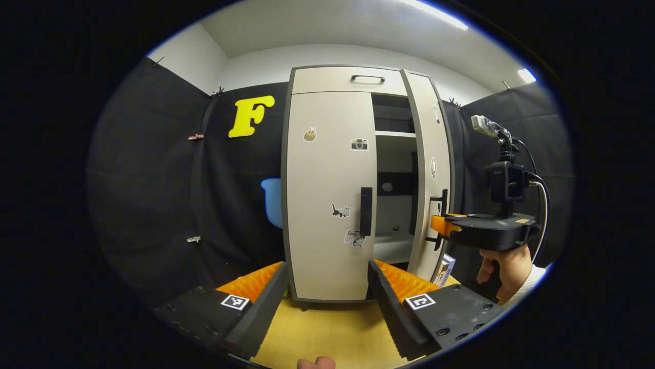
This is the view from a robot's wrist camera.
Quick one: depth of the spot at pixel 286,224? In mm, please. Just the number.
466

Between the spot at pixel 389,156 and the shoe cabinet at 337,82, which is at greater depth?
spot at pixel 389,156

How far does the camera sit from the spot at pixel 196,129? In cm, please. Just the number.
70.2

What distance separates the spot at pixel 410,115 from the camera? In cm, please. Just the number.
62.2

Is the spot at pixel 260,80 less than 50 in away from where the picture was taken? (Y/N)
Y.

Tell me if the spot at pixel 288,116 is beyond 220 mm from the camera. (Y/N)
Y.

